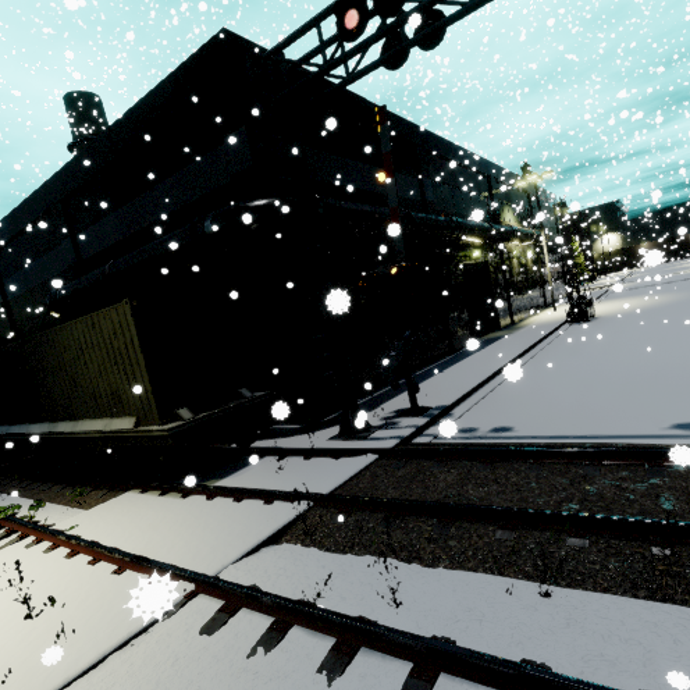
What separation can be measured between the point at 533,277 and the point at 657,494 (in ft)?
114

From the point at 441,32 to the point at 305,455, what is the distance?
904cm

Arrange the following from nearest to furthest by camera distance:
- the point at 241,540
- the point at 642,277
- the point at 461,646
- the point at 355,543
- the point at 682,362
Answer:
the point at 461,646
the point at 355,543
the point at 241,540
the point at 682,362
the point at 642,277

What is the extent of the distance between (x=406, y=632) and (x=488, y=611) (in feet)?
2.94

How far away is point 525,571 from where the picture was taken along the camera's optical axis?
465 cm

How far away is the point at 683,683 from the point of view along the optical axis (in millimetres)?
2509

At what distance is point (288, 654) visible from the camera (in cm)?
397

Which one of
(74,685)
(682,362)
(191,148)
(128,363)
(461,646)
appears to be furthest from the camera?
(191,148)

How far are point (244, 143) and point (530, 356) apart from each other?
42.0ft

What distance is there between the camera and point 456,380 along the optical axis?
49.2ft

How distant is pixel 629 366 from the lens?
1297cm

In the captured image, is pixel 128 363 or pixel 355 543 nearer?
pixel 355 543

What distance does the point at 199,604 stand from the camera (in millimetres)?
5088

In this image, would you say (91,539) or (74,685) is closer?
(74,685)

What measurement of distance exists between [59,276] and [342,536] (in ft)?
66.6

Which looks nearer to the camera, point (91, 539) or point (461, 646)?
point (461, 646)

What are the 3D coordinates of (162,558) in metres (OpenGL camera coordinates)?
(-2.67, -3.14, -6.38)

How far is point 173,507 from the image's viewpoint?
8456 mm

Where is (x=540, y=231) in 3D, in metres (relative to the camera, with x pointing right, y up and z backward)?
(15.29, 8.73, -35.04)

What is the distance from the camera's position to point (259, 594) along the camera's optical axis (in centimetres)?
467

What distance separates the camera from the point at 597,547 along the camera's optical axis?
4686 mm

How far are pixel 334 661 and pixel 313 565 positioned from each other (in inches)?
69.8

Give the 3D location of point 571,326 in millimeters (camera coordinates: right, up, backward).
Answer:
(12783, 987, -24999)
